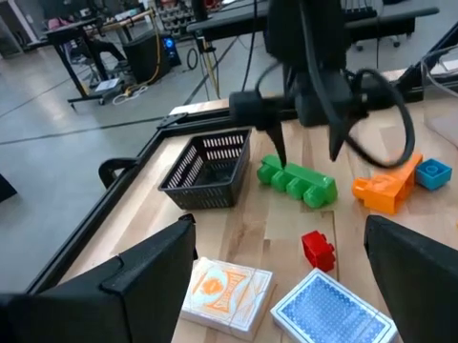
The remaining forward travel before the fingers are even with the small blue brick at <433, 172> is 261 millimeters.
The forward offset of the long green brick at <307, 185> from the gripper's fingertips along the gripper's axis is 287 millimeters.
To be in line with the small blue brick at <433, 172>, the fingertips should slide 209 millimeters right.
